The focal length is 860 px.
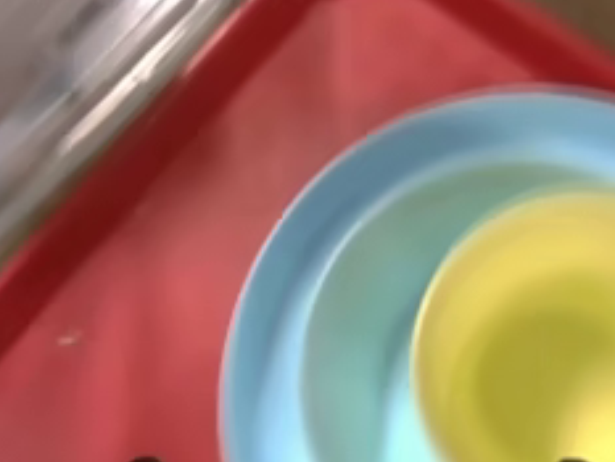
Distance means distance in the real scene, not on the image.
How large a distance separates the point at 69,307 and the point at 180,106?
80mm

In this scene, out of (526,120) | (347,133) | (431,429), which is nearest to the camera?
(431,429)

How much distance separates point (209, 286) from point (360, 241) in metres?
0.055

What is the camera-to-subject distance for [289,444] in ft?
0.897

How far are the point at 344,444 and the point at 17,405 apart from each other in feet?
0.372

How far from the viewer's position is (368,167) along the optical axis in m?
0.278

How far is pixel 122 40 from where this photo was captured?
30.6 cm

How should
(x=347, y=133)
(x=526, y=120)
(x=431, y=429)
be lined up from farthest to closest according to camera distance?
(x=347, y=133) → (x=526, y=120) → (x=431, y=429)

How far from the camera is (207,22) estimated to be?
31.2 centimetres

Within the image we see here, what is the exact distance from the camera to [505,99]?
272 millimetres

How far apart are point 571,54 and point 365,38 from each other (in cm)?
7.4

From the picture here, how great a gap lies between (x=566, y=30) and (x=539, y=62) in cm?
1.4

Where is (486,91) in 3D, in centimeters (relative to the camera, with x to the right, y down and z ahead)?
(6.3, -4.9, 29.3)

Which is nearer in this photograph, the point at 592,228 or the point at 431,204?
the point at 592,228

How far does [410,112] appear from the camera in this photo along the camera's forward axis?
0.975 feet

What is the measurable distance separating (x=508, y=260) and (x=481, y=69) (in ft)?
0.400

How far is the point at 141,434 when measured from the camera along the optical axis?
289mm

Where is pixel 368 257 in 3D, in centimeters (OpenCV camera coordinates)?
(2.0, 0.8, 28.1)

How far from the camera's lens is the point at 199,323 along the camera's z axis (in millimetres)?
294

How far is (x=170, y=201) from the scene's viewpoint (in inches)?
12.07

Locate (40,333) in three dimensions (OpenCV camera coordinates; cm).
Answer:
(-9.1, 3.5, 30.4)

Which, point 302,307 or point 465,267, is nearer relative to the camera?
point 465,267

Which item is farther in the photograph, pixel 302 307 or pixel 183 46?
pixel 183 46
